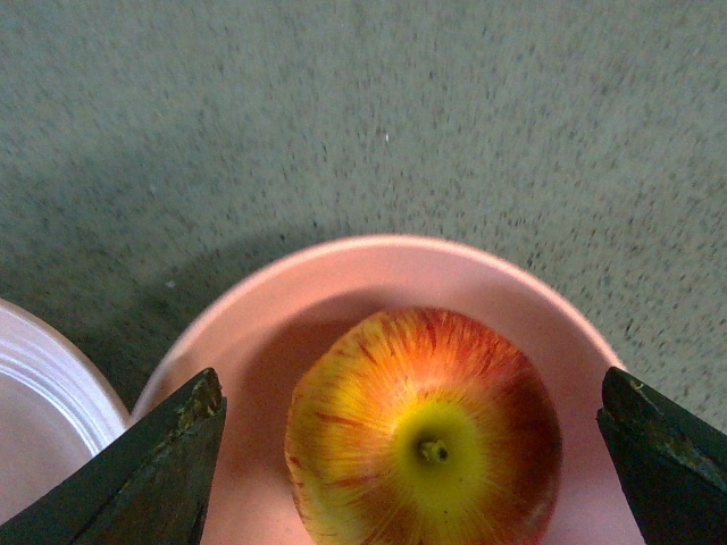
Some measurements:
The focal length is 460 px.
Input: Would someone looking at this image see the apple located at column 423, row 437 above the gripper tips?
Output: Nope.
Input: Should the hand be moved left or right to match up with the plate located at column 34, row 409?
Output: left
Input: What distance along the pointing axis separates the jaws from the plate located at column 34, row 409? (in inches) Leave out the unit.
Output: 1.0
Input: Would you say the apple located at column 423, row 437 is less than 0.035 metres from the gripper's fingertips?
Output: Yep.
